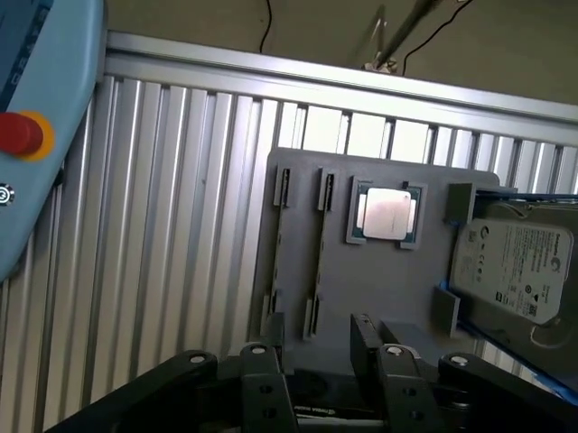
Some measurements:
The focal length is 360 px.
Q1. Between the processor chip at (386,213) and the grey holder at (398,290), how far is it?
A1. approx. 74 mm

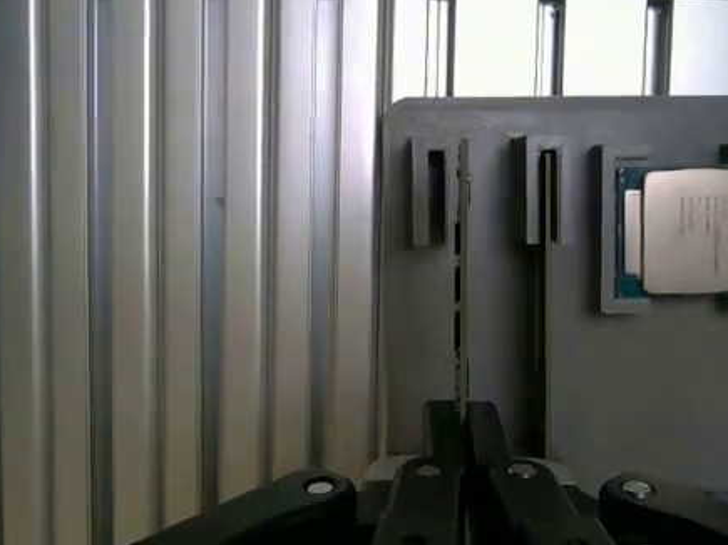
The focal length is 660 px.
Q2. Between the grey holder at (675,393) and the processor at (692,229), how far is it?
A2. approx. 61 mm

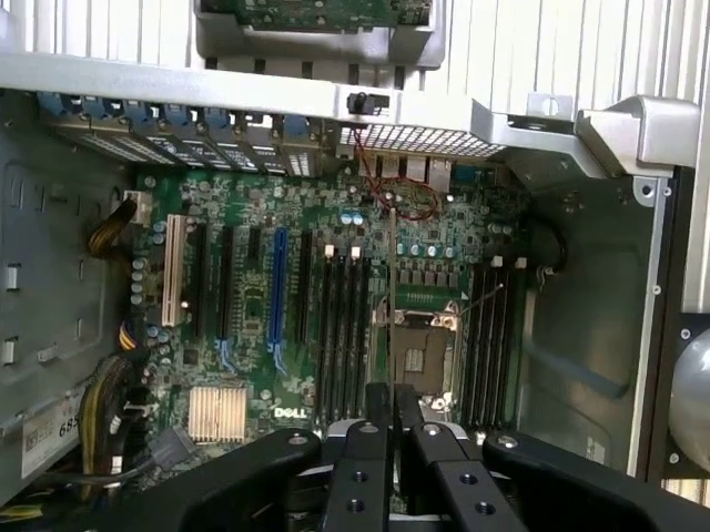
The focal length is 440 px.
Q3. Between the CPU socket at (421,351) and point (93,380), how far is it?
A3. approx. 237 mm

